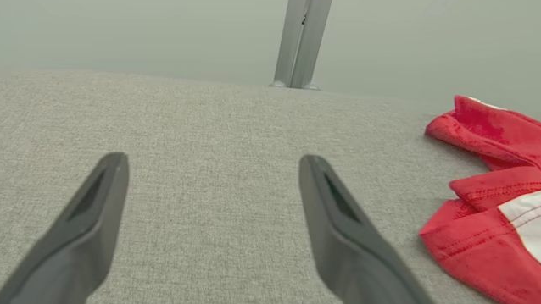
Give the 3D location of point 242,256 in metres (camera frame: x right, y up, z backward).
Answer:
(-0.017, -0.061, -0.245)

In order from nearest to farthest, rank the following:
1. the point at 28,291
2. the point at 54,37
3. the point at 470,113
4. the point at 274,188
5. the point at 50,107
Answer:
1. the point at 28,291
2. the point at 274,188
3. the point at 50,107
4. the point at 470,113
5. the point at 54,37

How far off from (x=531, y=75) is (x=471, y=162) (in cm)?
62.2

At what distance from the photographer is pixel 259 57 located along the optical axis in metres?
0.775

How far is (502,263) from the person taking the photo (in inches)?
10.01

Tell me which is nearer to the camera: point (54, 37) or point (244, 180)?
point (244, 180)

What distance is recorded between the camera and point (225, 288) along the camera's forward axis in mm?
225

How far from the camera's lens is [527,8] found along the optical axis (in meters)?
0.801

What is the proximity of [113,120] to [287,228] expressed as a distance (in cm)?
18.0

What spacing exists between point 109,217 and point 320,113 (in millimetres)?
355

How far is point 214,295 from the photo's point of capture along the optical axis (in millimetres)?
221

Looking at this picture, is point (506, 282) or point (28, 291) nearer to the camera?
point (28, 291)

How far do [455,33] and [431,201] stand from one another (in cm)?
59.0

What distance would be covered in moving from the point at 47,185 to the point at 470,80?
82.2 centimetres

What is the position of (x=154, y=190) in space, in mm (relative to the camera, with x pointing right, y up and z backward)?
(-79, -26, -277)

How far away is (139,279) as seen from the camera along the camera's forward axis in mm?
218

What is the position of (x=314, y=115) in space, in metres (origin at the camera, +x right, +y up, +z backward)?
(0.041, 0.036, -0.414)

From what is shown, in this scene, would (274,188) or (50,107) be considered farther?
(50,107)

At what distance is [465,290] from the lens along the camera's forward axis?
25.7cm

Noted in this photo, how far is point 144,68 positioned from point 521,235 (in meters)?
0.644

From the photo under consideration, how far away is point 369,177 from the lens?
33.3 cm

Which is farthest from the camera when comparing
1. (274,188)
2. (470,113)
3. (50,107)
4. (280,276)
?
(470,113)

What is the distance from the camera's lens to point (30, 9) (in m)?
0.651
